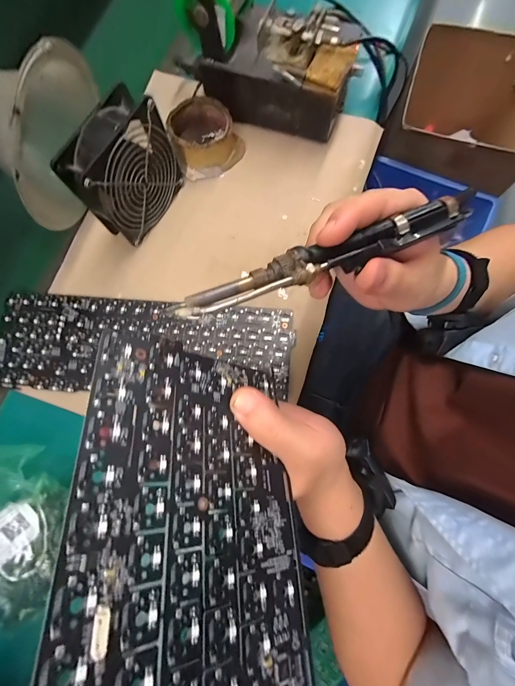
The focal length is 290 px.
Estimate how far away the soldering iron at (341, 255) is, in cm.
17.2
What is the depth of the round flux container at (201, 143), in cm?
39.6
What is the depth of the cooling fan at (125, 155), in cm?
34.0
